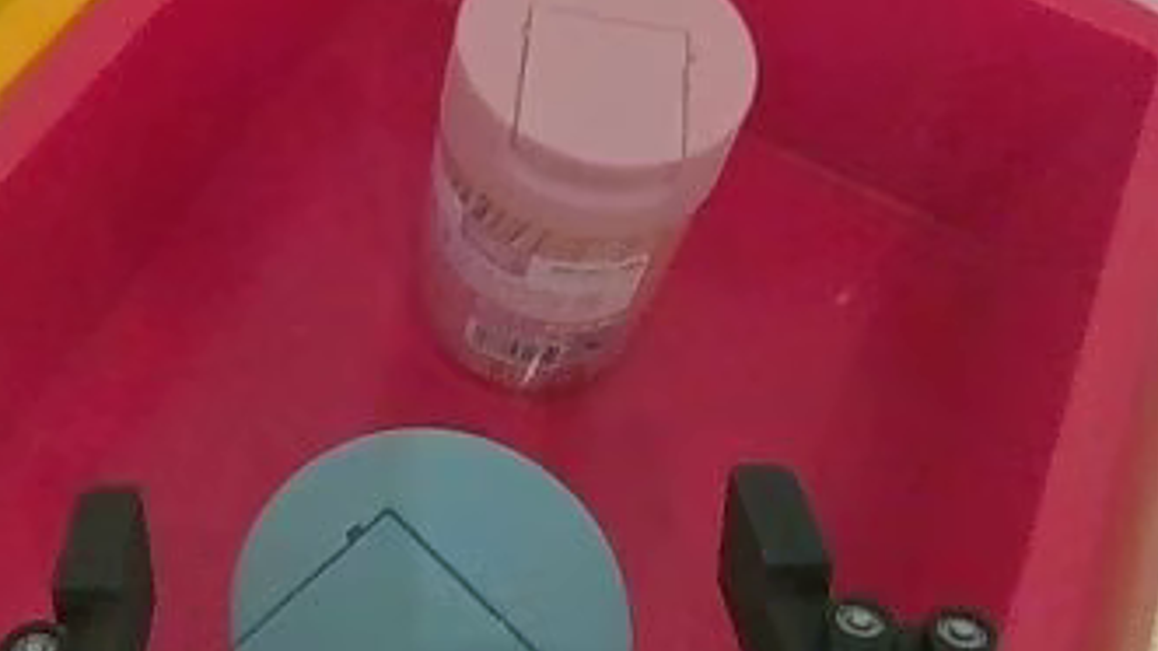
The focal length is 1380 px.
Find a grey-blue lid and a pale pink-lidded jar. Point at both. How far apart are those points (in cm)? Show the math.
Grey-blue lid: at (432, 614), depth ≈ 16.8 cm
Pale pink-lidded jar: at (603, 57), depth ≈ 22.3 cm
Offset in the image plane ≈ 8.0 cm
Depth offset = 22.3 − 16.8 = 5.5 cm
Total distance = √(offset in the image plane² + depth offset²) = √(8.0² + 5.5²) = 9.7 cm
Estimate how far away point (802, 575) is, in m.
0.152
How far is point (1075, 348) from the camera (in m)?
0.217
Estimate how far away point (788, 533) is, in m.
0.157
